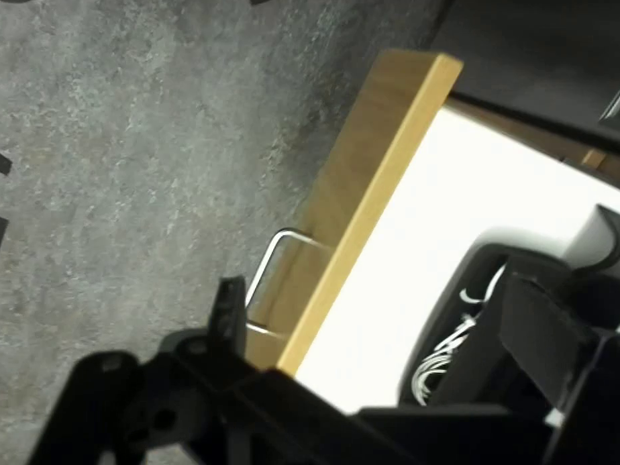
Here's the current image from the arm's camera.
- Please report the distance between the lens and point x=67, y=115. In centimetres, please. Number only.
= 109.4
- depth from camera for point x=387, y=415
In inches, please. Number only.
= 3.9
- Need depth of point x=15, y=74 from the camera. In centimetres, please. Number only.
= 105.0
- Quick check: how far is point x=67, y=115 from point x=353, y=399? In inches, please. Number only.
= 36.3
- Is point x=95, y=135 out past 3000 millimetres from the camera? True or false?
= False
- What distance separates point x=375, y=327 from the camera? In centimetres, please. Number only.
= 54.0
